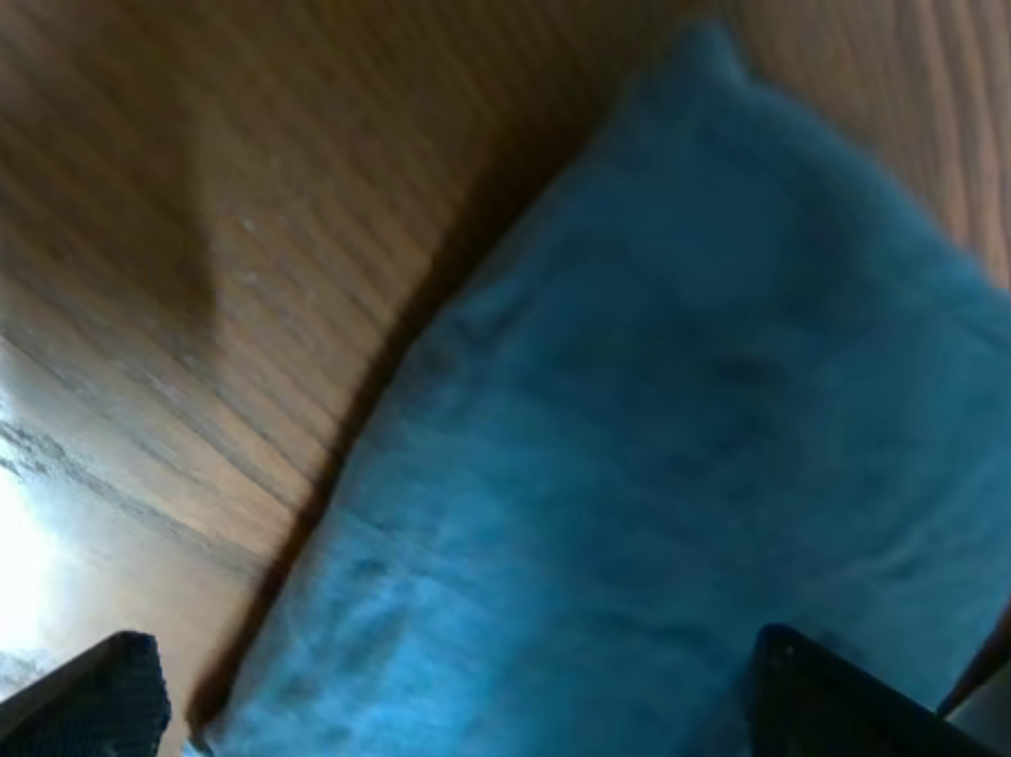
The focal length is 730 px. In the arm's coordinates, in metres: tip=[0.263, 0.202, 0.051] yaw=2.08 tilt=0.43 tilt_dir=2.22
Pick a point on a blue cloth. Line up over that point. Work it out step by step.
Blue cloth: at (735, 426)
Going straight down, the gripper lands at: (301, 457)
Offset right in the picture: about 0.114 m
Offset up in the picture: about -0.011 m (measured in the arm's xy plane; from this camera angle, the point appears above the landing spot)
Picture right, in the arm's axes = (cos(yaw), sin(yaw)) = (cos(2.08), sin(2.08)) = (-0.487, 0.873)
Picture up, in the arm's axes = (-sin(yaw), cos(yaw)) = (-0.873, -0.487)
Move = offset right * picture right + offset up * picture up = 0.114 * (-0.487, 0.873) + (-0.011) * (-0.873, -0.487) = (-0.046, 0.105) m
Goal = tip + move = (0.263, 0.202) + (-0.046, 0.105) = (0.217, 0.307) m
Length of the move = sqrt((-0.046)^2 + 0.105^2) = 0.115 m
Lined up already (within 0.02 m)? 0.115 >= 0.02, so no
